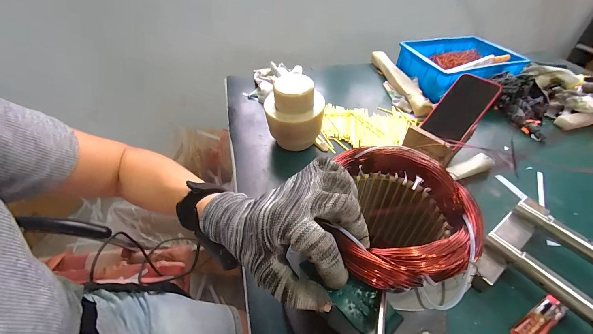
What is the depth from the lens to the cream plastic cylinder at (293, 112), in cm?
49.5
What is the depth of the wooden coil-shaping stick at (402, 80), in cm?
72.2
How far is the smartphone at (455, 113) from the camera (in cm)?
55.2
